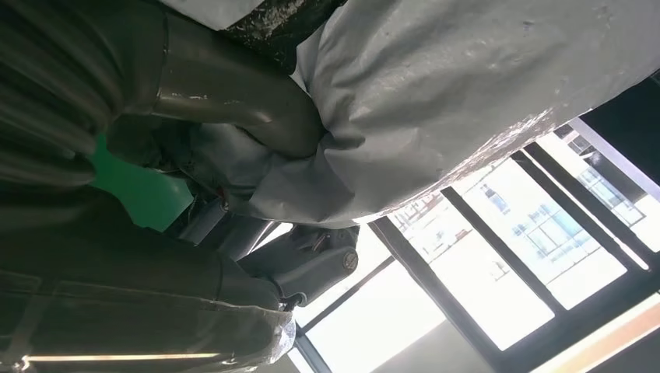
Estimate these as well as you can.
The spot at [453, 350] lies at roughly 2.50 m from the camera.
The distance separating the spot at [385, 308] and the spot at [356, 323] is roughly 0.28 m.
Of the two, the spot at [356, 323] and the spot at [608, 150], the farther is the spot at [356, 323].
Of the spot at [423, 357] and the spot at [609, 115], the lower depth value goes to the spot at [609, 115].
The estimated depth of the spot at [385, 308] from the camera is 2.73 m.
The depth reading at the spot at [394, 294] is 2.73 m.
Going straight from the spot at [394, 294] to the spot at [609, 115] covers 2.65 m.
